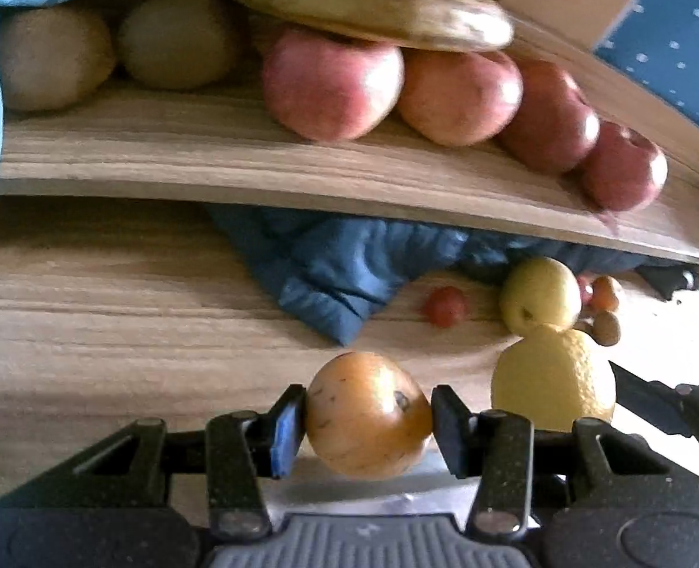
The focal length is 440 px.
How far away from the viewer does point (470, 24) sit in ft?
0.490

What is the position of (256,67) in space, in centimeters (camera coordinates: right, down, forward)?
(-5.0, -11.4, 20.7)

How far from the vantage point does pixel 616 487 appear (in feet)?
0.191

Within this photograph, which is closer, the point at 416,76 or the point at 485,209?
the point at 416,76

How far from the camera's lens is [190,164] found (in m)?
0.169

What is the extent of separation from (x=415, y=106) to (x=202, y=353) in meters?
0.161

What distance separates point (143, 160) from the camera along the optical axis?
0.162 metres

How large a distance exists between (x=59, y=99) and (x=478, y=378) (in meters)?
0.265

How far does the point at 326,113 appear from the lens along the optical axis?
0.168m

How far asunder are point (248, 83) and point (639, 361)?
0.356 m

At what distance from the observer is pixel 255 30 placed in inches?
6.87

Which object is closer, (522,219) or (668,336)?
(522,219)

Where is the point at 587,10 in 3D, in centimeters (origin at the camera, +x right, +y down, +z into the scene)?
(15.9, -18.7, 22.0)

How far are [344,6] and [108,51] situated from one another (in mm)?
107

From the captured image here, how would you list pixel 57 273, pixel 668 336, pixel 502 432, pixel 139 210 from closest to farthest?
pixel 502 432, pixel 57 273, pixel 139 210, pixel 668 336

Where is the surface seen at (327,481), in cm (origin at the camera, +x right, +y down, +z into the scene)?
(-1.0, 8.6, 17.6)

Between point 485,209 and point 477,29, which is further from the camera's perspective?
point 485,209

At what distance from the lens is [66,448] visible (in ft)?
0.501

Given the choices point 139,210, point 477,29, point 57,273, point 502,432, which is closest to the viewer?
point 502,432

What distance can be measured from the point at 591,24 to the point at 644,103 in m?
0.097

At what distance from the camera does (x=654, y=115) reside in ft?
0.957

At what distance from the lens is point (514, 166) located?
0.815ft

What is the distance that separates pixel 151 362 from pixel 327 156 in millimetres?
127
